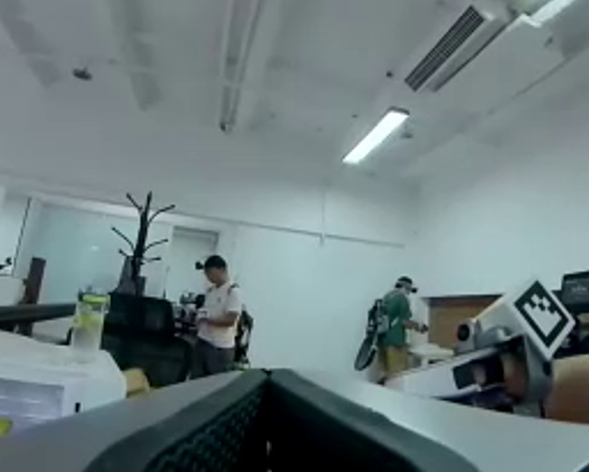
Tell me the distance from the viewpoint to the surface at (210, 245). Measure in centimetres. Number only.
473
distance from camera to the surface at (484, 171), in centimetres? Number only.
370
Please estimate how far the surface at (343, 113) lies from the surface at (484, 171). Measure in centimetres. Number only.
174
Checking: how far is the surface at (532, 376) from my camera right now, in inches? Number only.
9
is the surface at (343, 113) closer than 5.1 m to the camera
yes
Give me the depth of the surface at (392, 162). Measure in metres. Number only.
4.60
